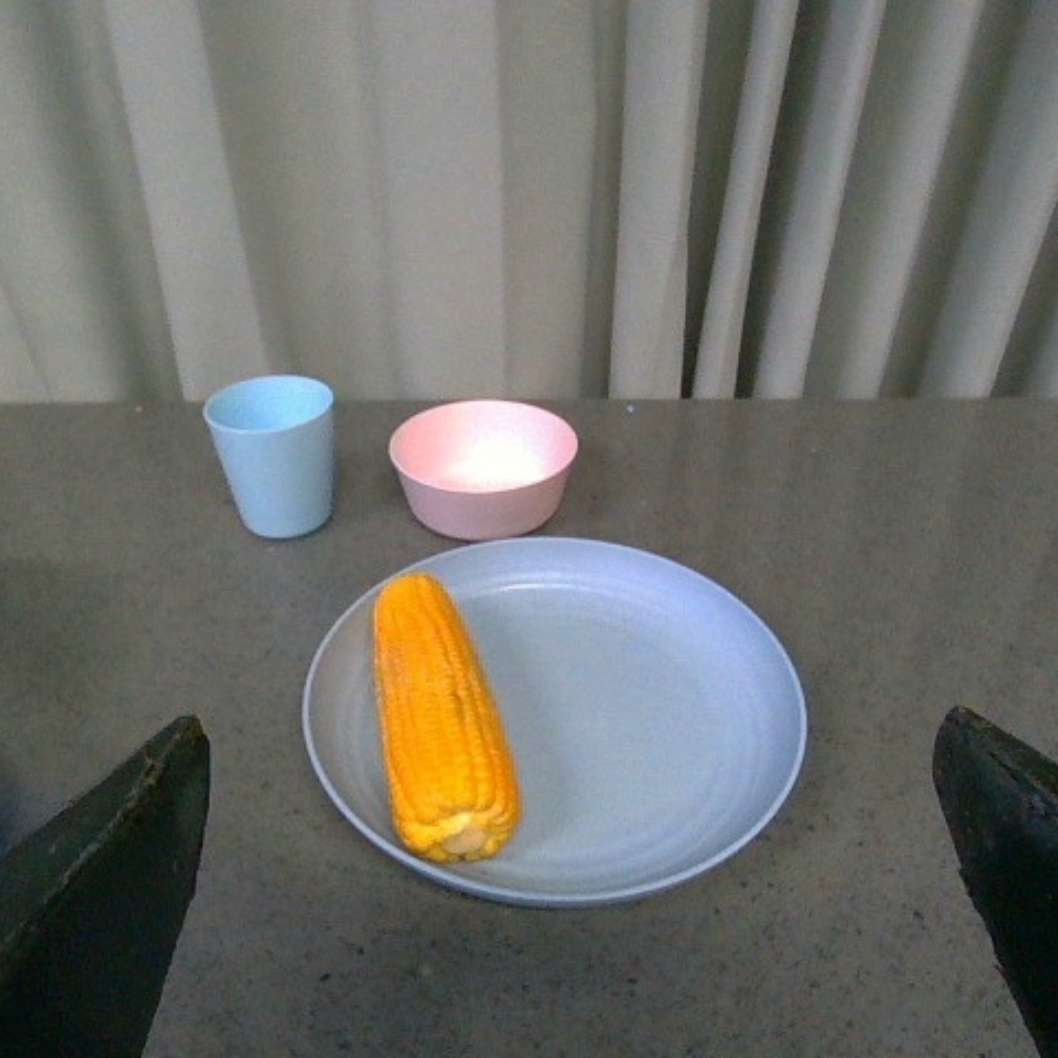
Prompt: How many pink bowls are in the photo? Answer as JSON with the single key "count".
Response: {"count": 1}

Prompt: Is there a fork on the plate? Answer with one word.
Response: No

Prompt: teleop here, will the corn at pixel [441, 710] fit between the pads at 3 centimetres open? (Y/N)
Response: N

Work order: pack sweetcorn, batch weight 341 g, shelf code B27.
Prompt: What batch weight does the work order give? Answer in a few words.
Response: 341 g

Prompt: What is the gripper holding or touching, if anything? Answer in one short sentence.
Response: The gripper isn't holding or touching anything.

Prompt: From this vantage point, how far off is the corn at pixel [441, 710]? Round it.
Response: approximately 36 centimetres

